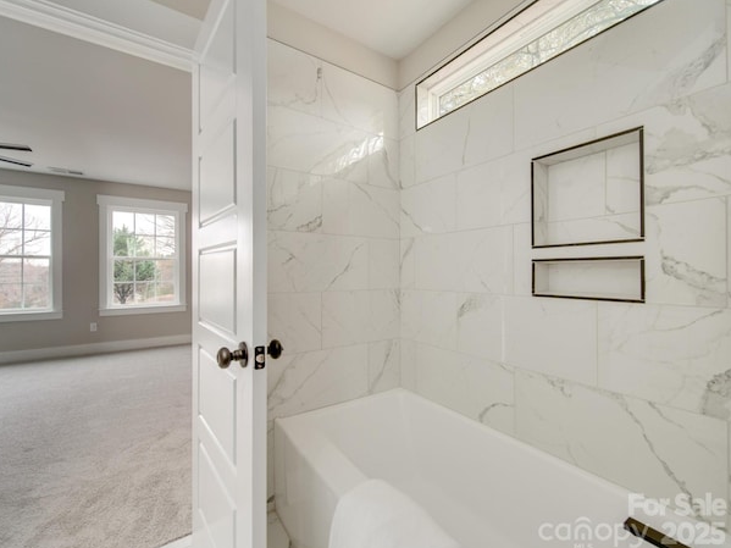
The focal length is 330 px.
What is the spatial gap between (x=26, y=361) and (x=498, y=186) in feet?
19.8

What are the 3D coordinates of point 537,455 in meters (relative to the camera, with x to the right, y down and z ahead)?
(0.70, 0.74, 1.38)

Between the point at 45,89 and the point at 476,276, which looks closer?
the point at 476,276

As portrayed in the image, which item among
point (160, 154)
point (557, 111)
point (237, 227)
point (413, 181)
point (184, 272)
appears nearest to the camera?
point (237, 227)

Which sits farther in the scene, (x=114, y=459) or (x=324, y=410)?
(x=114, y=459)

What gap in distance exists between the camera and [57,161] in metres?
4.14

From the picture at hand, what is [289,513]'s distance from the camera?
144 centimetres

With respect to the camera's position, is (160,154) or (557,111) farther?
(160,154)

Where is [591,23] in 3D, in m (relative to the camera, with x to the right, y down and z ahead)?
(0.88, -0.98, 1.31)

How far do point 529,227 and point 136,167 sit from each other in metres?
4.98

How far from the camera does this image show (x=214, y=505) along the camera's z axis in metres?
1.21

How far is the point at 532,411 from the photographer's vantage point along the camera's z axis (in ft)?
4.74

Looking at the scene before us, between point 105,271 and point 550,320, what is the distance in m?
5.92

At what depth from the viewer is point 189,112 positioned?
3.00 metres

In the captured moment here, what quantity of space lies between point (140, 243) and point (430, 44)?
17.2 feet

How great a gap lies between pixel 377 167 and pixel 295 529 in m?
1.86

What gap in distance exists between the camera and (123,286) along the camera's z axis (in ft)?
17.0

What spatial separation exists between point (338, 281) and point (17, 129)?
12.7 feet

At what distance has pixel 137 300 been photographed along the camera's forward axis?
5.30 m

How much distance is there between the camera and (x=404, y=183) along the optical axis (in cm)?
211

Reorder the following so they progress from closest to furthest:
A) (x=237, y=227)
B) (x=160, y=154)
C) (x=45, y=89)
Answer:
1. (x=237, y=227)
2. (x=45, y=89)
3. (x=160, y=154)

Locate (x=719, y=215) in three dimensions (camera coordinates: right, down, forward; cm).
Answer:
(102, -17, 97)

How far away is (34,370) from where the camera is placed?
404 cm
